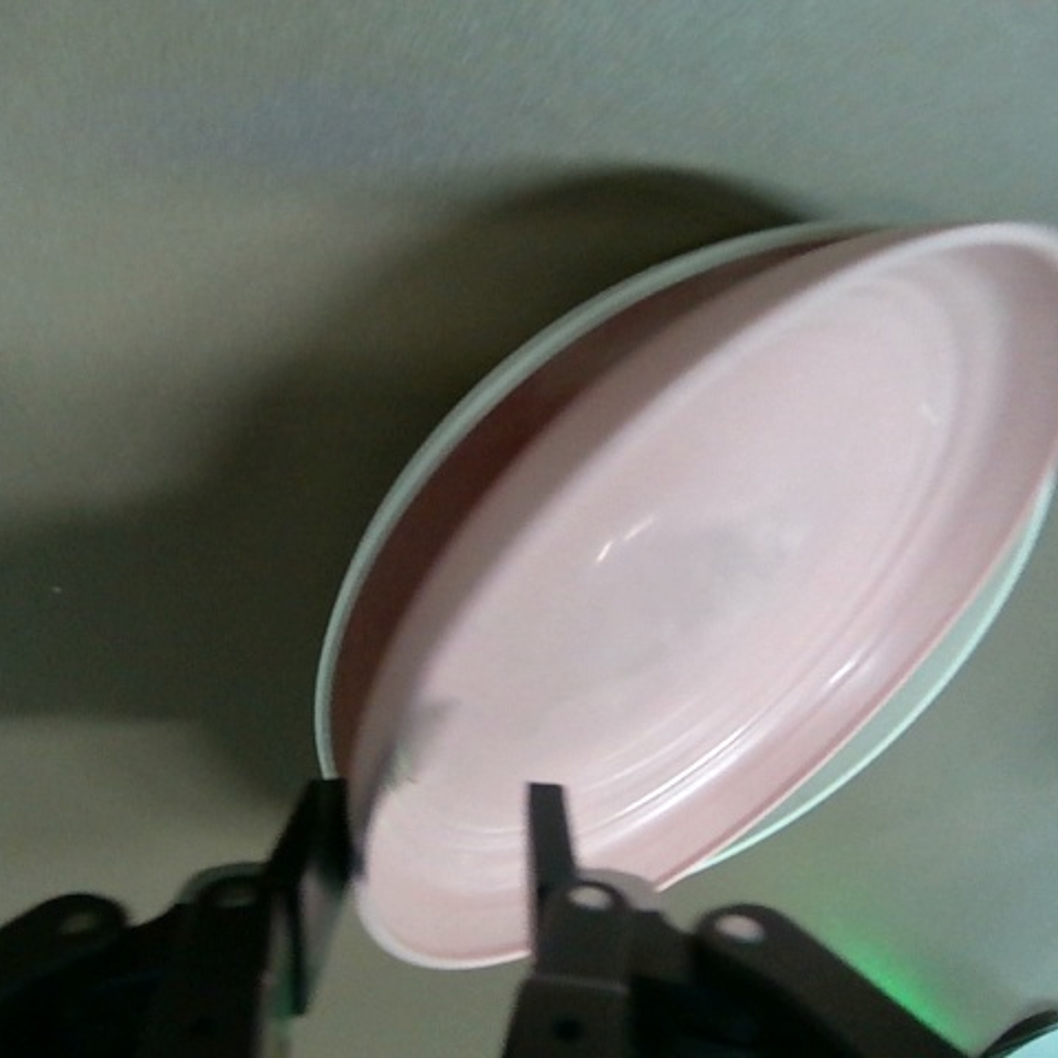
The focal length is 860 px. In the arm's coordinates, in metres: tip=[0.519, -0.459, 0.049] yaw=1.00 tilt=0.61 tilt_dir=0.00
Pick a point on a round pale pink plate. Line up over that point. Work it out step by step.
Round pale pink plate: at (699, 530)
Spot straight below the gripper: (402, 776)
Error right in the picture ~ 0.073 m
Error up in the picture ~ 0.040 m
Picture right, in the arm's axes = (cos(yaw), sin(yaw)) = (cos(1.00), sin(1.00)) = (0.540, 0.841)
Picture up, in the arm's axes = (-sin(yaw), cos(yaw)) = (-0.841, 0.540)
Move = error right * picture right + error up * picture up = 0.073 * (0.540, 0.841) + 0.040 * (-0.841, 0.540) = (0.006, 0.083) m
Target = tip + move = (0.519, -0.459) + (0.006, 0.083) = (0.525, -0.376) m
Distance to move = sqrt(0.006**2 + 0.083**2) = 0.083 m
Already lined up (within 0.02 m)? 0.083 >= 0.02, so no
